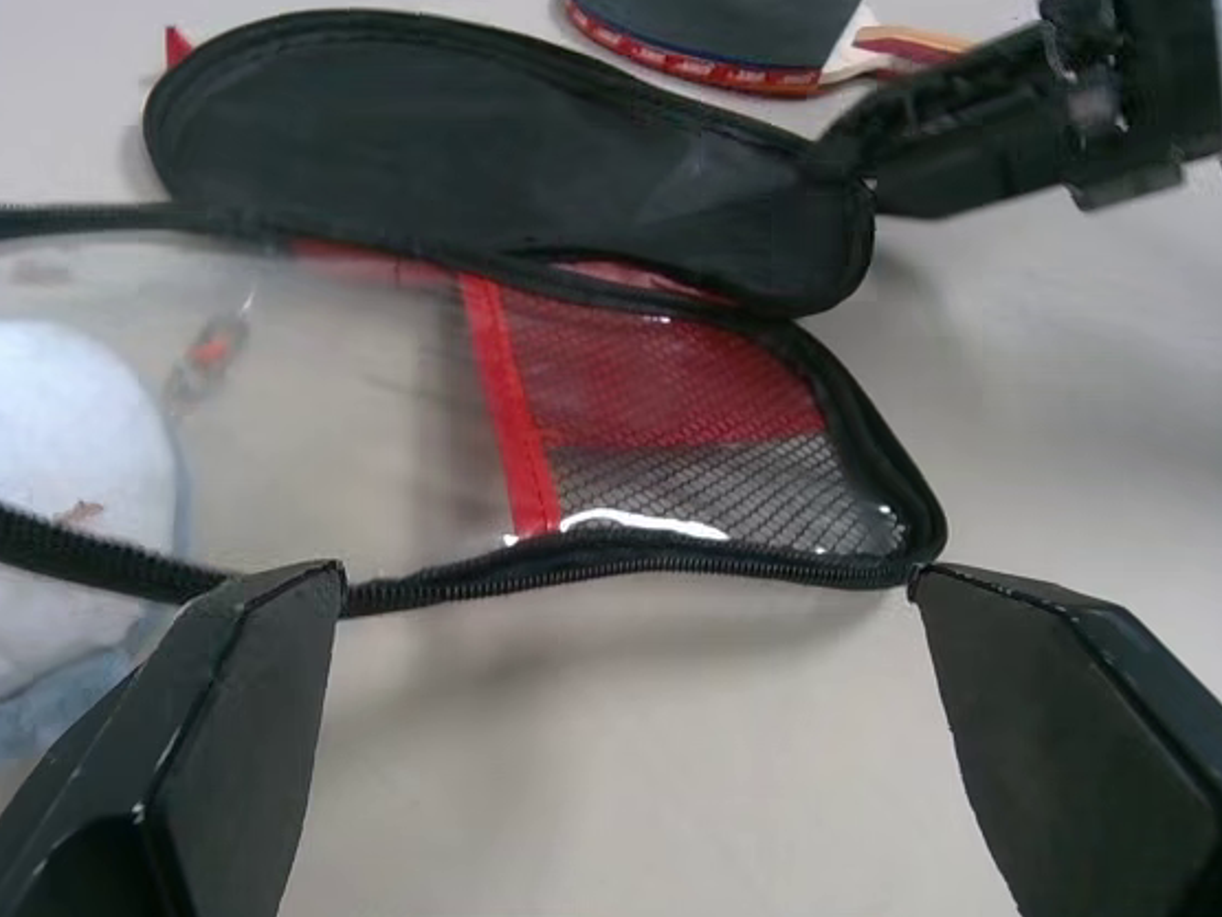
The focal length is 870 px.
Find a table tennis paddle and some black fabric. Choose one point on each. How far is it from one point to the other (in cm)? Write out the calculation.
Table tennis paddle: pixel (787, 40), depth ~ 40.2 cm
Black fabric: pixel (401, 126), depth ~ 32.8 cm
Gap across the image ~ 18.2 cm
Depth gap = 40.2 - 32.8 = 7.4 cm
Total distance = sqrt(gap across the image**2 + depth gap**2) = sqrt(18.2**2 + 7.4**2) = 19.6 cm
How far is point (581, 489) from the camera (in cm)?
20.4
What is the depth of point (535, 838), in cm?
17.1
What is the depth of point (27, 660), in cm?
14.4
